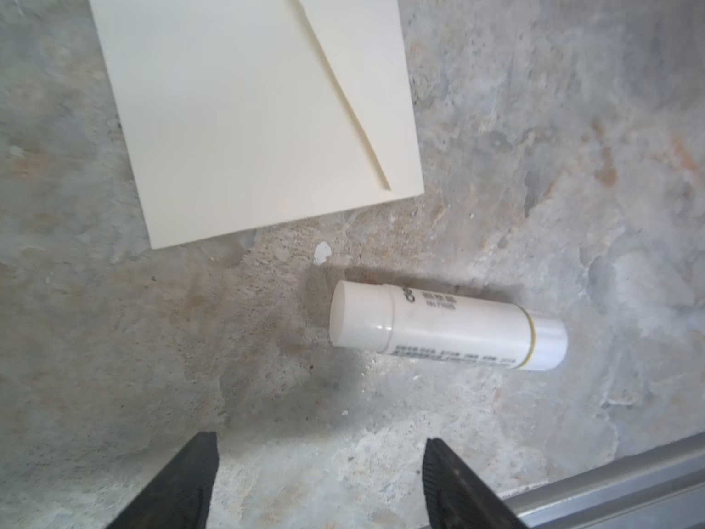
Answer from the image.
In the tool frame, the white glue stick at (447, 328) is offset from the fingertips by 0.049m to the right, 0.018m up and 0.032m forward.
